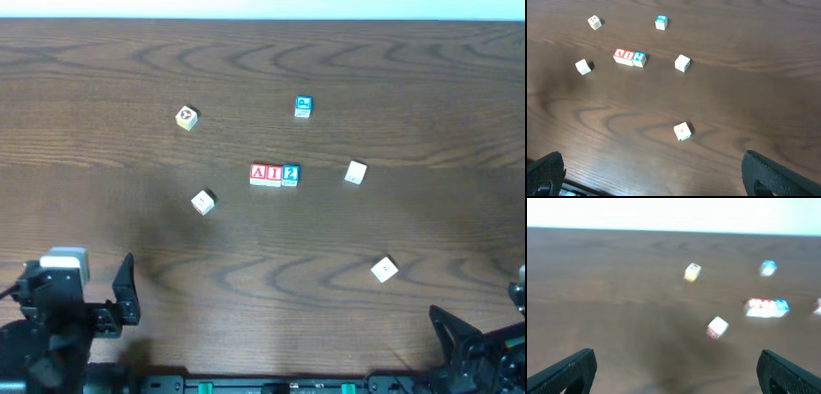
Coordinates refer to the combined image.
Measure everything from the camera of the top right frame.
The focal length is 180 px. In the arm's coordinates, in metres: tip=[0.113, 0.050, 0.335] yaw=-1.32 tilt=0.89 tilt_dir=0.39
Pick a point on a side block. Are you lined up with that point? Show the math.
Side block: at (682, 63)
Spot straight below the gripper: (676, 182)
Error right in the picture ~ 0.033 m
Error up in the picture ~ 0.289 m
Picture right, in the arm's axes = (cos(yaw), sin(yaw)) = (cos(-1.32), sin(-1.32)) = (0.248, -0.969)
Picture up, in the arm's axes = (-sin(yaw), cos(yaw)) = (0.969, 0.248)
Move = error right * picture right + error up * picture up = 0.033 * (0.248, -0.969) + 0.289 * (0.969, 0.248) = (0.288, 0.040) m
Goal = tip + move = (0.113, 0.050) + (0.288, 0.040) = (0.401, 0.090) m
Distance to move = sqrt(0.288**2 + 0.040**2) = 0.291 m
Lined up (within 0.02 m)? 0.291 >= 0.02, so no
